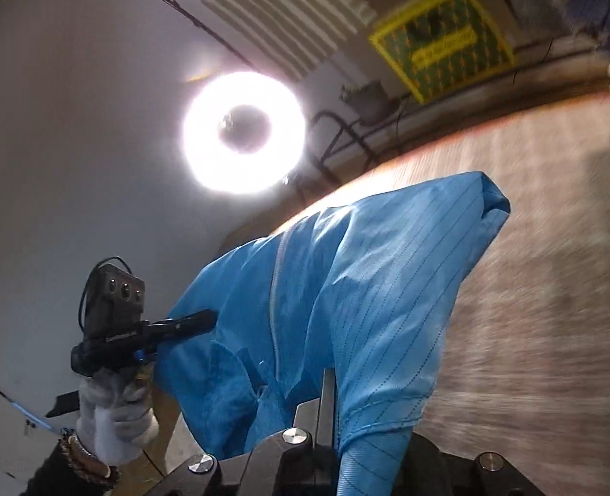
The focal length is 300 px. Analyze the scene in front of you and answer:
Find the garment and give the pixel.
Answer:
(365, 300)

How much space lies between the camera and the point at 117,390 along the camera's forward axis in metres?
0.206

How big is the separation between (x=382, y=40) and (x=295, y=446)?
1.000 meters

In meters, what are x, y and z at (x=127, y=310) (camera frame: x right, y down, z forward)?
(-0.164, 0.051, 0.239)

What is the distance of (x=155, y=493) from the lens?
0.047 metres

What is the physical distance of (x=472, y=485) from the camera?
0.048 m

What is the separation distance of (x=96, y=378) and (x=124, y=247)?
2.339 meters

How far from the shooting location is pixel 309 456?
0.065m

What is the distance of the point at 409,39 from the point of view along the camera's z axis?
71.5 centimetres

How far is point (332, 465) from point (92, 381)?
0.761 ft

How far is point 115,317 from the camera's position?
0.750ft

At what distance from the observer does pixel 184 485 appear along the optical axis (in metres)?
0.051

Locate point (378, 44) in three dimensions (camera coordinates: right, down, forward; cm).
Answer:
(20.2, -63.7, 76.4)

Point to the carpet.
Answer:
(555, 323)

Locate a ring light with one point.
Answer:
(242,133)

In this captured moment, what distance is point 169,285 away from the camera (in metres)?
2.370
